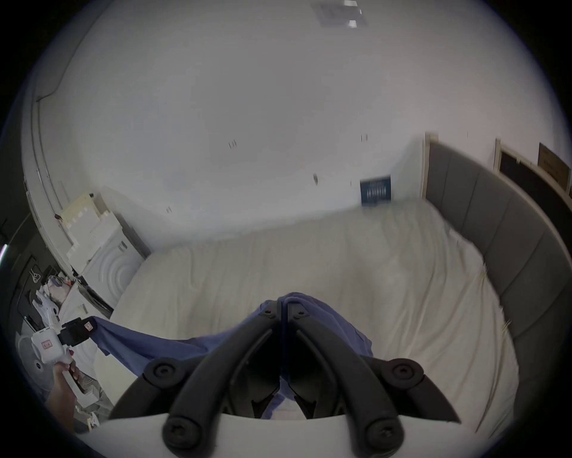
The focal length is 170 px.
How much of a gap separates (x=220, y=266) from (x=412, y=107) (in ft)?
3.988

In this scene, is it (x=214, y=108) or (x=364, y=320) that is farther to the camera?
(x=214, y=108)

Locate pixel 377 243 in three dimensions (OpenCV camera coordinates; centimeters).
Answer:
(35.1, 5.5, 59.1)

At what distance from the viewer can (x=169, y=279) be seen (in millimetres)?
781

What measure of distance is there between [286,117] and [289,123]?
31 mm

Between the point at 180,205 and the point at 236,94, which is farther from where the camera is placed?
the point at 180,205

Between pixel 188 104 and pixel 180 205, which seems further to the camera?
pixel 180 205

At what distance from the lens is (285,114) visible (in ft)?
2.071

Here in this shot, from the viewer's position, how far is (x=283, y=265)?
2.162 feet

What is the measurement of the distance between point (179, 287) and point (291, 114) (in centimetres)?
96.9

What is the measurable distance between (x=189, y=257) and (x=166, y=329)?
463 mm

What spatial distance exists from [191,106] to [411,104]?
3.479 ft

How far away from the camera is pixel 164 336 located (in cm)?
49.3

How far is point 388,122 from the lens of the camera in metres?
0.592

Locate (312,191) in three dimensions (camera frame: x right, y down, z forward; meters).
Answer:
(0.133, -0.193, 0.846)

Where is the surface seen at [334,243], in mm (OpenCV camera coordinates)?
(198, 58, 670)

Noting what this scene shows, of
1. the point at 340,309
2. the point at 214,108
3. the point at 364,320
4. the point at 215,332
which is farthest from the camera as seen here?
the point at 214,108

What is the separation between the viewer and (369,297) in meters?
0.439

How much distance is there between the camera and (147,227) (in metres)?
1.100

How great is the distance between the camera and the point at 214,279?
699mm

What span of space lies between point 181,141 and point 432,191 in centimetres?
128.2

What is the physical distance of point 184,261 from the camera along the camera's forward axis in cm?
87.7

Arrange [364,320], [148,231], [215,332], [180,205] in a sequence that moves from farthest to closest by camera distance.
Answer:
1. [148,231]
2. [180,205]
3. [215,332]
4. [364,320]
